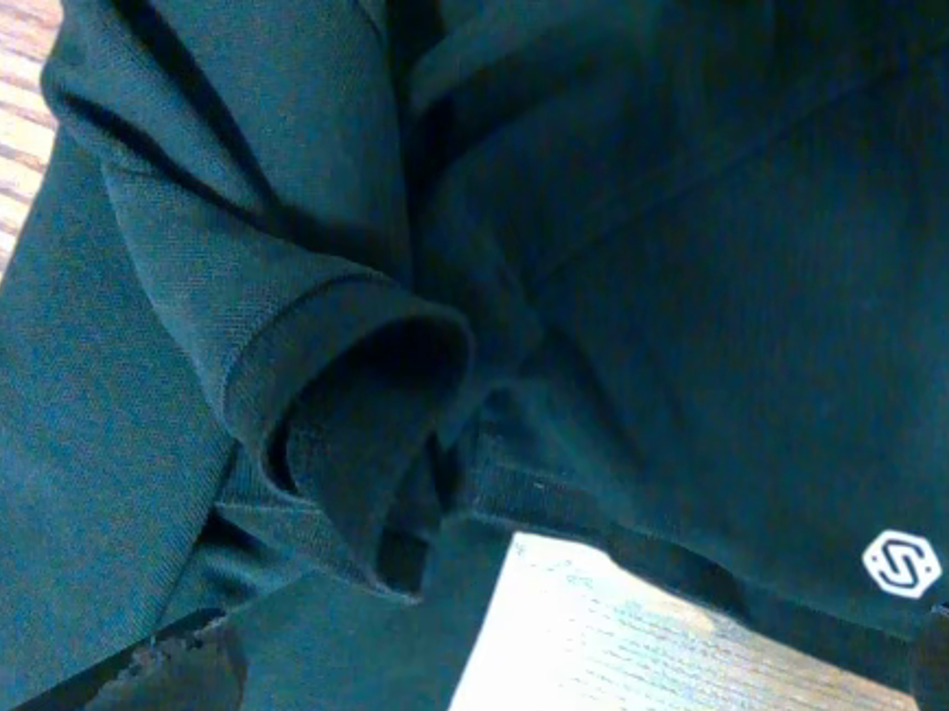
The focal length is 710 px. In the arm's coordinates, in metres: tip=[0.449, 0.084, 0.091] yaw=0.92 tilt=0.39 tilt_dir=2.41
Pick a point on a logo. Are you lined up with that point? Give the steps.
Logo: at (897, 558)
Where the gripper would land: (565, 505)
Error right in the picture: about 0.089 m
Error up in the picture: about -0.014 m
Picture right, in the arm's axes = (cos(yaw), sin(yaw)) = (cos(0.92), sin(0.92)) = (0.606, 0.796)
Picture up, in the arm's axes = (-sin(yaw), cos(yaw)) = (-0.796, 0.606)
Move = error right * picture right + error up * picture up = 0.089 * (0.606, 0.796) + (-0.014) * (-0.796, 0.606) = (0.065, 0.062) m
Target = tip + move = (0.449, 0.084) + (0.065, 0.062) = (0.514, 0.146) m
Length of the move = sqrt(0.065^2 + 0.062^2) = 0.090 m
Lined up (within 0.02 m)? 0.090 >= 0.02, so no
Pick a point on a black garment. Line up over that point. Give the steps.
Black garment: at (534, 265)
Where the gripper would land: (565, 505)
Error right in the picture: about -0.008 m
Error up in the picture: about 0.060 m
Picture right, in the arm's axes = (cos(yaw), sin(yaw)) = (cos(0.92), sin(0.92)) = (0.606, 0.796)
Picture up, in the arm's axes = (-sin(yaw), cos(yaw)) = (-0.796, 0.606)
Move = error right * picture right + error up * picture up = -0.008 * (0.606, 0.796) + 0.060 * (-0.796, 0.606) = (-0.053, 0.030) m
Target = tip + move = (0.449, 0.084) + (-0.053, 0.030) = (0.396, 0.114) m
Length of the move = sqrt((-0.053)^2 + 0.030^2) = 0.061 m
Already lined up (within 0.02 m)? 0.061 >= 0.02, so no
